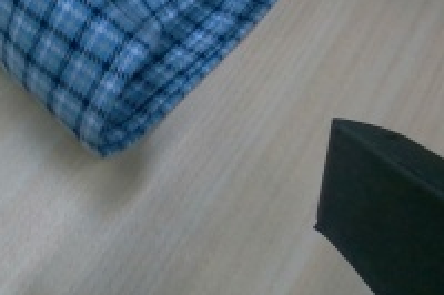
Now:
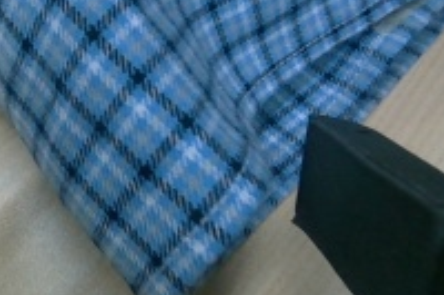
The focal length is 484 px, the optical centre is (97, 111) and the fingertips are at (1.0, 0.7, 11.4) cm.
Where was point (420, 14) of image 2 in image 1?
out of view
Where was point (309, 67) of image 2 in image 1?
[199, 0]
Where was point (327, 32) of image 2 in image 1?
out of view
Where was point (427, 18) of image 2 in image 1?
out of view
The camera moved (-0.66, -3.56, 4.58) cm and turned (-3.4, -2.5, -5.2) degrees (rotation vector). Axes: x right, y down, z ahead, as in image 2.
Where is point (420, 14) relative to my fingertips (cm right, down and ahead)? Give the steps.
In image 1: out of view, so can't triangulate
Estimated depth ~ 13.2 cm
Right of the camera = (x - centre x) * depth / focal length = (420 - 97) * 13.2 / 484 = 8.8 cm
Down from the camera = (y - centre y) * depth / focal length = (14 - 111) * 13.2 / 484 = -2.6 cm
From the fingertips = (right, down, depth) - fingertips = (8.8, -2.6, 13.2) - (1.0, 0.7, 11.4) = (7.8, -3.3, 1.8) cm
Would the fingertips close on that exact spot? no
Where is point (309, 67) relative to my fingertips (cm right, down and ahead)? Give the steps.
In image 1: (199, 0)
Lens distortion: small
Without the rotation = (199, 0) rotated by (3.4, 2.5, 5.2) degrees = (234, -21)
Shift in y = -21 - 67 = -88 px
Pixels from centre = -21 - 111 = -132 px
Depth = (focal length * move down - pixels from centre * move ahead) / shift = (484 * (-3.56) - (-132) * 4.58) / (-88) = (-1723.04 - (-604.56)) / (-88) = -1118.48 / (-88) = 12.7 cm
Right of the camera = (x - centre x) * depth / focal length = (309 - 97) * 12.7 / 484 = 5.6 cm
Down from the camera = (y - centre y) * depth / focal length = (67 - 111) * 12.7 / 484 = -1.2 cm
From the fingertips = (right, down, depth) - fingertips = (5.6, -1.2, 12.7) - (1.0, 0.7, 11.4) = (4.6, -1.9, 1.3) cm
Would the fingertips close on that exact spot? no
